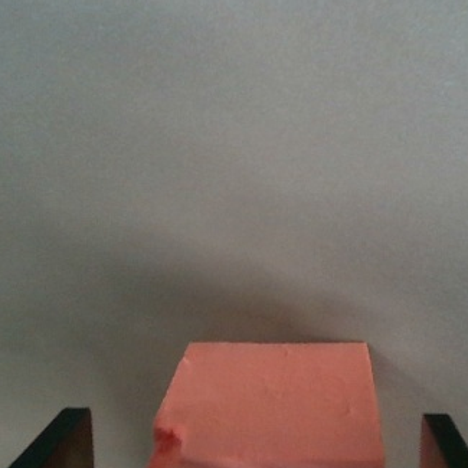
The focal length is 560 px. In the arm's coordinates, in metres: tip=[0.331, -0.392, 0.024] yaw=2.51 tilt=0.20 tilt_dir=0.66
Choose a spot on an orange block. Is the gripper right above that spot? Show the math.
Orange block: pixel (268, 447)
Going straight down, the gripper lands at: (257, 441)
Error right in the image: about 0.006 m
Error up in the image: about 0.014 m
Image right, in the arm's axes = (cos(yaw), sin(yaw)) = (cos(2.51), sin(2.51)) = (-0.807, 0.590)
Image up, in the arm's axes = (-sin(yaw), cos(yaw)) = (-0.590, -0.807)
Move = error right * image right + error up * image up = 0.006 * (-0.807, 0.590) + 0.014 * (-0.590, -0.807) = (-0.013, -0.008) m
Goal = tip + move = (0.331, -0.392) + (-0.013, -0.008) = (0.318, -0.400) m
Distance to move = sqrt((-0.013)^2 + (-0.008)^2) = 0.015 m
Lined up (within 0.02 m)? 0.015 < 0.02, so yes
